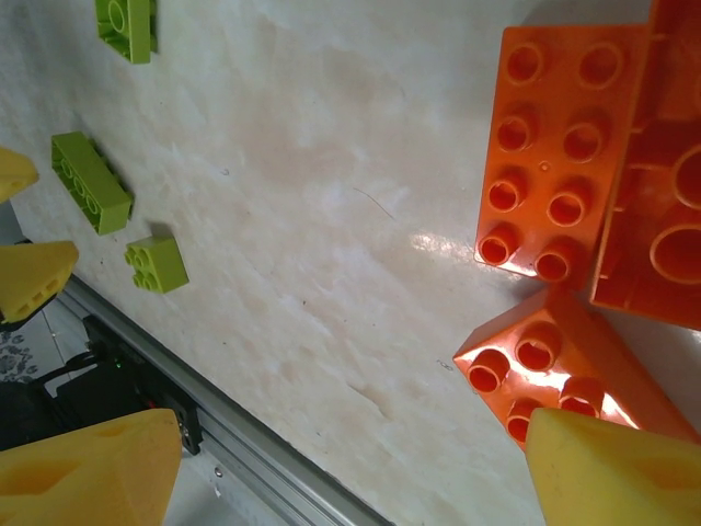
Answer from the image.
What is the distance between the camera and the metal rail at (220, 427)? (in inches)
about 14.0 inches

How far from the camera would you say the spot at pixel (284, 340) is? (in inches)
about 9.3 inches

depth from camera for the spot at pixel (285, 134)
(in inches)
about 6.9 inches

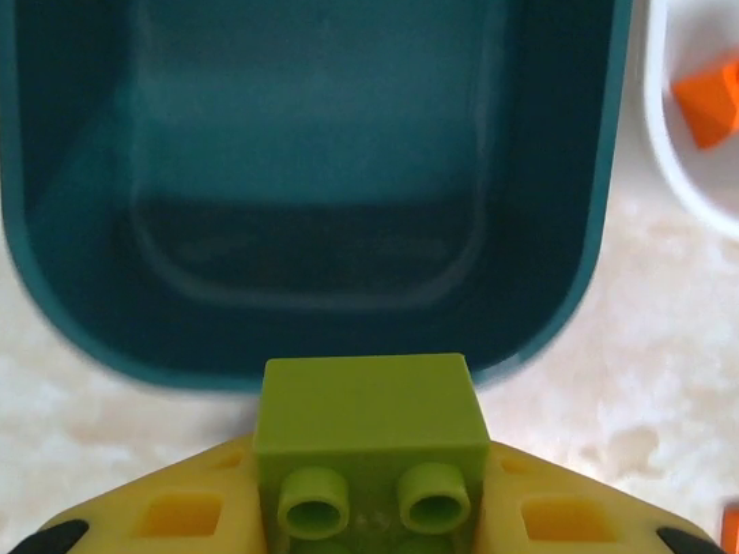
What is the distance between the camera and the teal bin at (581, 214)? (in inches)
about 6.3 inches

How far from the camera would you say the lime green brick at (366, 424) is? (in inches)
about 3.0 inches

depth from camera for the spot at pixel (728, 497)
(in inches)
about 10.1 inches

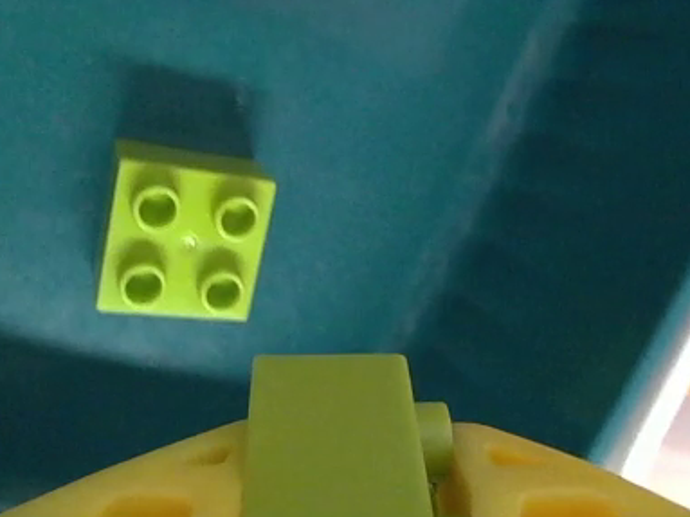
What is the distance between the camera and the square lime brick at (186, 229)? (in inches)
about 5.6 inches

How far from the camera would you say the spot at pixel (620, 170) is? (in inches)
about 6.2 inches

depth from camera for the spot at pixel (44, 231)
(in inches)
about 5.9 inches

